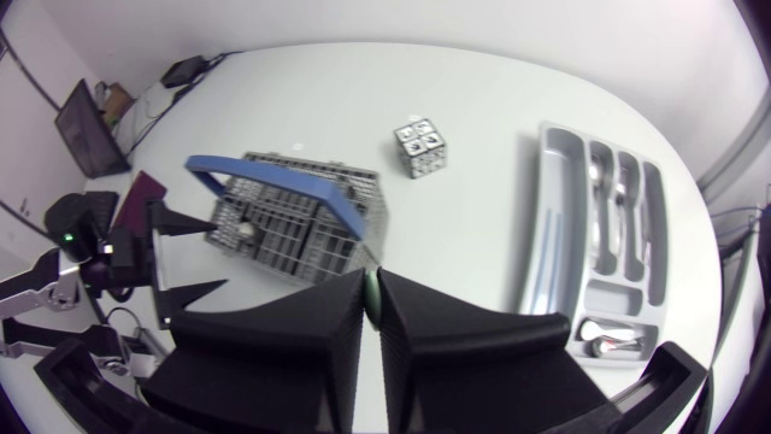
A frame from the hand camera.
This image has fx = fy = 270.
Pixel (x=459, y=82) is 0 mm above the table.
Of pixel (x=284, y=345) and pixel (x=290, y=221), pixel (x=284, y=345) is higher.
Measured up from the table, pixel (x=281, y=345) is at 346 mm.
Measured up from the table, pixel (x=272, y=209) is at 120 mm.
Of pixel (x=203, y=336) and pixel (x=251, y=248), pixel (x=203, y=336) is higher.
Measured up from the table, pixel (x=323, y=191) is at 207 mm.
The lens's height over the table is 384 mm.
